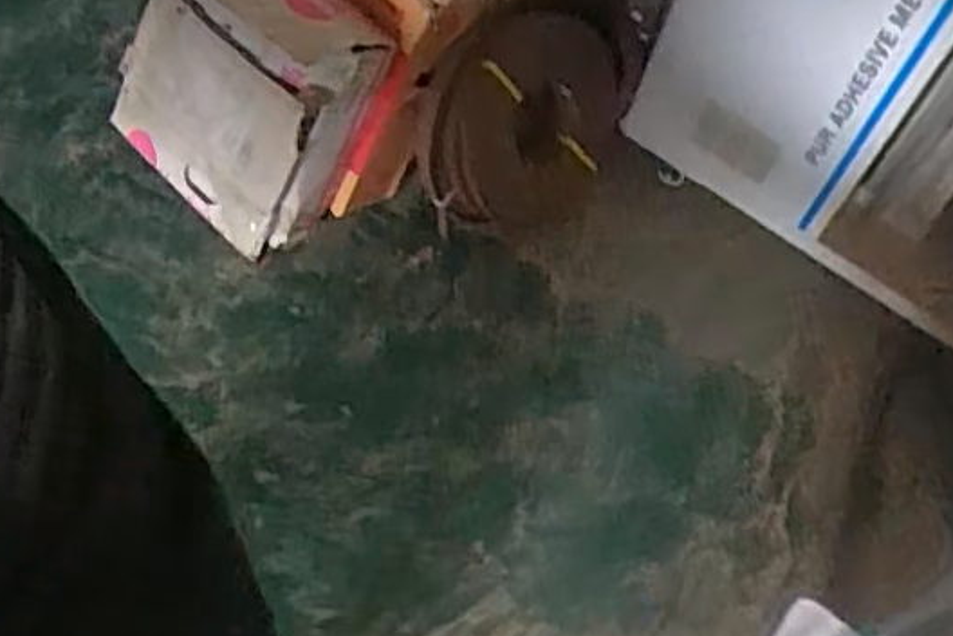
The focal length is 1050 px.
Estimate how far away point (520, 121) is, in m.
1.79
